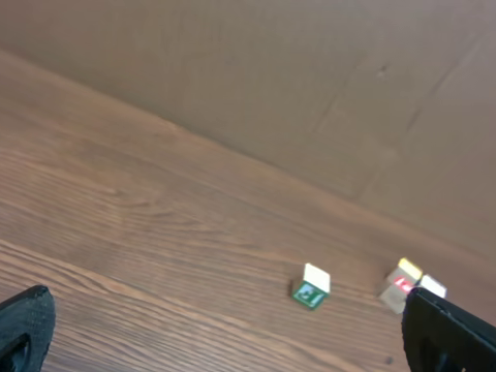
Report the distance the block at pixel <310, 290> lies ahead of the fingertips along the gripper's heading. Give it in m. 0.196 meters in the pointing direction.
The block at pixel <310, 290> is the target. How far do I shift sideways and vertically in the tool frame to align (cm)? It's 8.9 centimeters to the right and 18.0 centimeters down in the gripper's frame.
